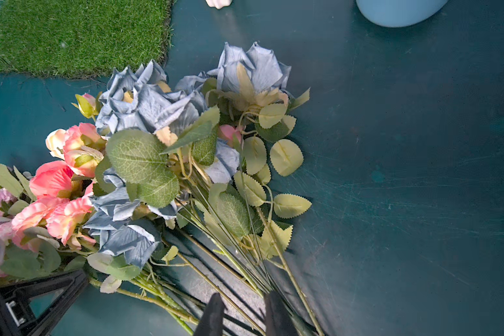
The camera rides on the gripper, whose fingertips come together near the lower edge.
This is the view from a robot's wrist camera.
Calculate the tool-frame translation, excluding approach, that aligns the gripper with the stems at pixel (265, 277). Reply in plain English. It's 2.9 centimeters right and 11.2 centimeters down in the gripper's frame.
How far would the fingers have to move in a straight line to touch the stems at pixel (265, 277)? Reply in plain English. The gap is 16.4 centimeters.
